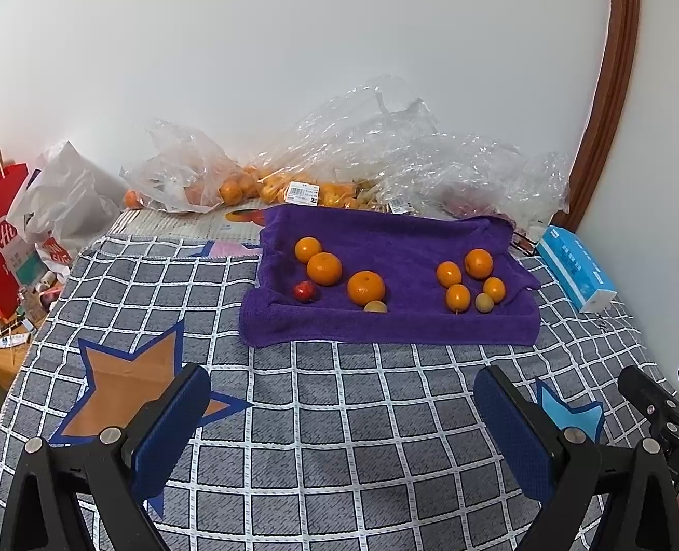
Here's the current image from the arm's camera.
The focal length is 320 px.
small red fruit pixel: (304, 291)
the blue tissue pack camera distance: 40.4 centimetres
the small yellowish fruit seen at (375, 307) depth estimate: 33.1 centimetres
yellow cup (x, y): No yellow cup in this image
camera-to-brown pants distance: No brown pants in this image
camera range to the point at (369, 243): 45.7 centimetres
